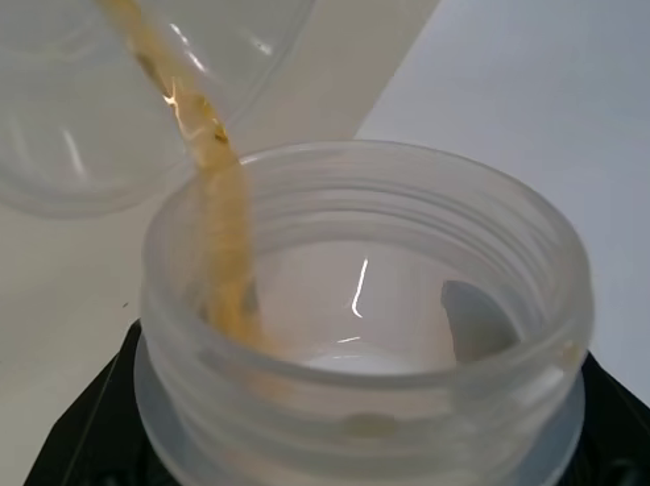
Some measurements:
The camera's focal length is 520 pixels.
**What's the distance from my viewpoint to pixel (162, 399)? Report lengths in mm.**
About 67 mm

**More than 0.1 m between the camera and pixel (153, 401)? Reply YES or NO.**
NO

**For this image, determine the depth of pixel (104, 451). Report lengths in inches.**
About 2.4 in

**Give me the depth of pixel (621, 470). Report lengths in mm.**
About 65 mm

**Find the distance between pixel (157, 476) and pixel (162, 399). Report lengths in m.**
About 0.009 m

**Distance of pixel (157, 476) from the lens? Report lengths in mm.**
About 63 mm

